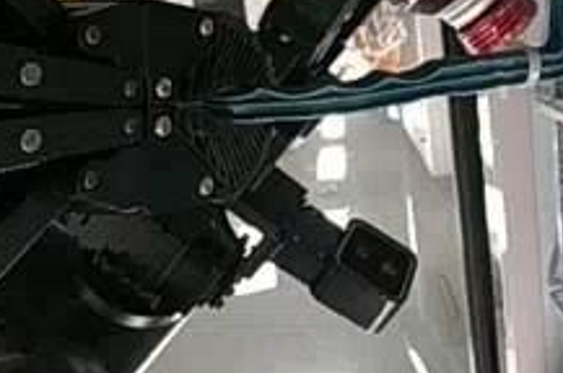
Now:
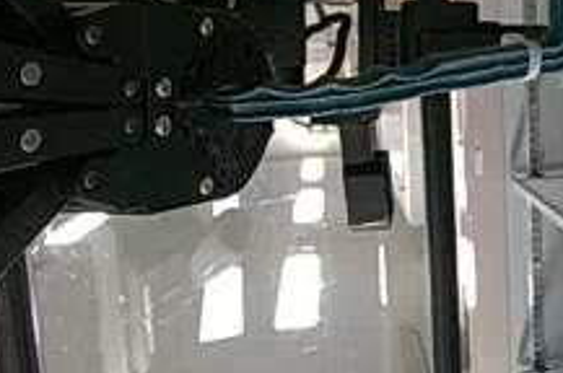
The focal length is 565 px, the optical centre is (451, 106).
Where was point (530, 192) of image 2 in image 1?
[557, 110]
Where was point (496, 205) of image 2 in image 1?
[521, 132]
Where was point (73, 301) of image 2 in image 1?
hidden
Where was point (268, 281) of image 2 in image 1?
hidden
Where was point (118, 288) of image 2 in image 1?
hidden
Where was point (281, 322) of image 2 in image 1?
hidden
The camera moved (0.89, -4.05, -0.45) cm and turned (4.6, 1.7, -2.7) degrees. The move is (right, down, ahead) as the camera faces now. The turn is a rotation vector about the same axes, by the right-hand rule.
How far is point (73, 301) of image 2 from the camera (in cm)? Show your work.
In image 1: hidden, so can't triangulate
Estimated depth ≈ 74.7 cm
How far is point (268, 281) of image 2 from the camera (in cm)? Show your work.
In image 1: hidden, so can't triangulate
Estimated depth ≈ 77.9 cm
